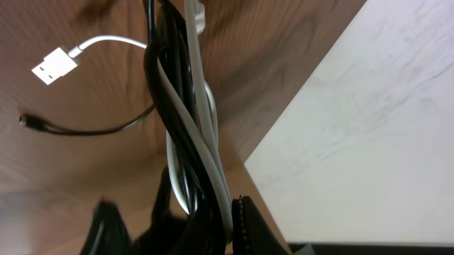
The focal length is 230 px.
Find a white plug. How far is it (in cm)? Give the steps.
Pixel: (59, 64)
Edges: (47, 56), (62, 76)
Span in pixels = sqrt((62 - 47)**2 + (76 - 56)**2) = 25 px
Physical span ~ 2.1 cm
Distance from the camera = focal length * physical span / span in pixels = 230 * 2.1 / 25 = 19.3 cm
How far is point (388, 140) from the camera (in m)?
0.38
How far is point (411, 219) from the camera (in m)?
0.39
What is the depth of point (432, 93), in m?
0.30
